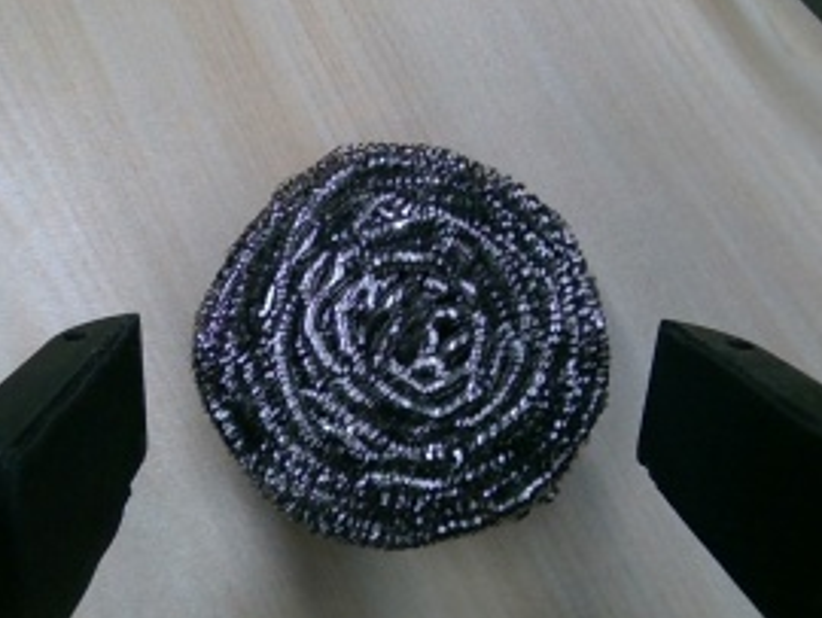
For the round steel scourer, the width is six centimetres.
